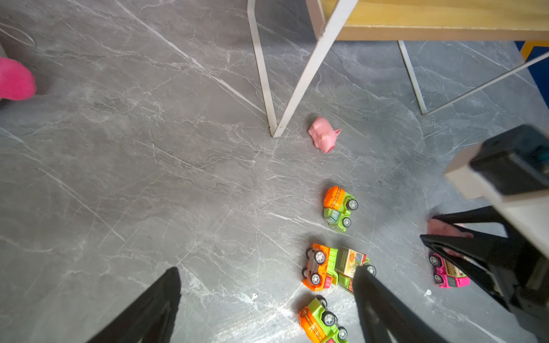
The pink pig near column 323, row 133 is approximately 3.8 centimetres in width.
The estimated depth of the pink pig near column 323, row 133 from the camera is 25.9 centimetres.
